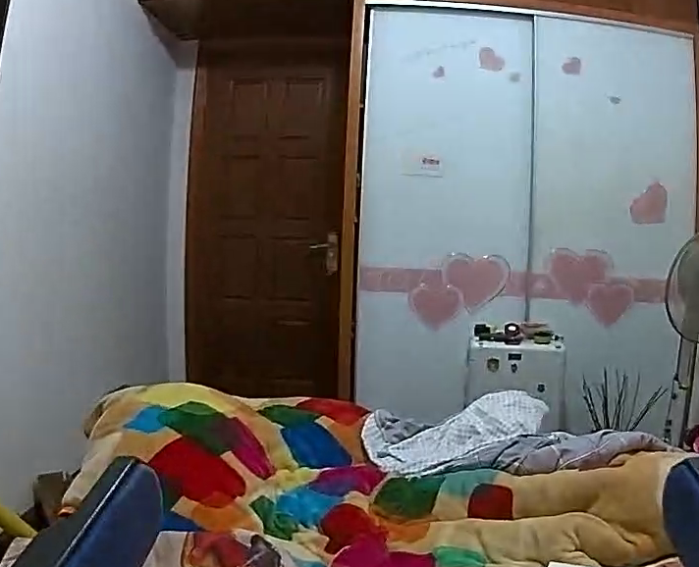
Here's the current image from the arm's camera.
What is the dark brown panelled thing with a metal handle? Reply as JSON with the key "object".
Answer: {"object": "door"}
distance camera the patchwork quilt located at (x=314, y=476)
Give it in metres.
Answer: Roughly 1.20 m
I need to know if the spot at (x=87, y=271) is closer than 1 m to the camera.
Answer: Nope
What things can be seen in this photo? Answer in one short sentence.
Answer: There is a bed with a colourful quilt and crumpled cloth, a brown door, a white wardrobe with pink hearts, a small white cabinet, some thin dark stalks and a fan.
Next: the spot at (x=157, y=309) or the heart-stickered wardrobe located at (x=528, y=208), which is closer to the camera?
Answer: The heart-stickered wardrobe located at (x=528, y=208)
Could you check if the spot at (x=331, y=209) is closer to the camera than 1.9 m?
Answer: Nope
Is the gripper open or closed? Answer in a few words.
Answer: It is open.
